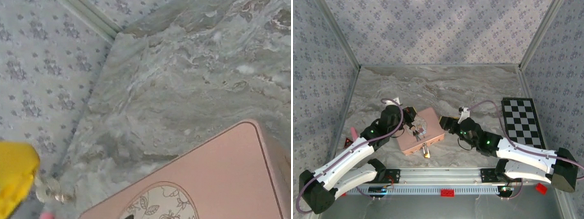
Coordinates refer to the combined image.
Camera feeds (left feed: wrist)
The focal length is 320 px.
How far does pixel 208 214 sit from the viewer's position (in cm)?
23.7

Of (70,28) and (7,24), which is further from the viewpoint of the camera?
(70,28)

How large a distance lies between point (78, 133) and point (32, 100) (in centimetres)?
13.1

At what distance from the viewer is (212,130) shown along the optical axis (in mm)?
409

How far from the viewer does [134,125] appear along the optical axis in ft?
1.840

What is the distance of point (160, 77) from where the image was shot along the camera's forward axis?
0.579 meters

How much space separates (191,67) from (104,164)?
0.224 metres

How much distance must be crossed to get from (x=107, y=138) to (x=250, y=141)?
1.294ft

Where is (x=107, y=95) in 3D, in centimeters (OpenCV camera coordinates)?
(-8.1, -2.8, 70.8)

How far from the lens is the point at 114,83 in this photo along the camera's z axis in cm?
71.5

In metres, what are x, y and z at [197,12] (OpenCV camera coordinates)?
(0.098, -0.178, 0.605)

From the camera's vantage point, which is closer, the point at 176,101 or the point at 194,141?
the point at 194,141

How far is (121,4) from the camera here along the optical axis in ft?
2.704

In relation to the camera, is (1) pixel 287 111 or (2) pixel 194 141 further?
(2) pixel 194 141

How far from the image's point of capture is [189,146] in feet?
1.395

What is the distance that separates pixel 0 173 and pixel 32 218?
0.562m

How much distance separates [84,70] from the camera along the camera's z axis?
842mm

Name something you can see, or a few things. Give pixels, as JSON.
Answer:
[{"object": "silvery ring", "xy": [55, 187]}]
